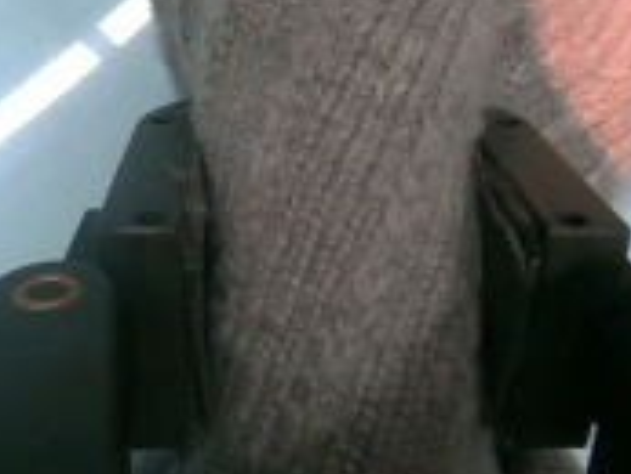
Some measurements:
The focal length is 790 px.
[request] What's the range from the camera to the grey-and-pink knitted sock located at (x=362, y=111), in centimeters? A rough figure will do.
[reply] 9cm
[request] How far are the grey-and-pink knitted sock located at (x=362, y=111) and the point at (x=282, y=435) from each other, in centimeters? A rough figure will do.
[reply] 4cm
[request] Can you tell how far the point at (x=501, y=333) is from the camera, in centimeters? A rough figure will do.
[reply] 9cm
[request] Is the point at (x=144, y=1) in excess of 23cm from the lens?
[reply] No
[request] Tell me the distance from the viewpoint to the point at (x=384, y=355). Use centimeters. A rough figure will do.
[reply] 8cm
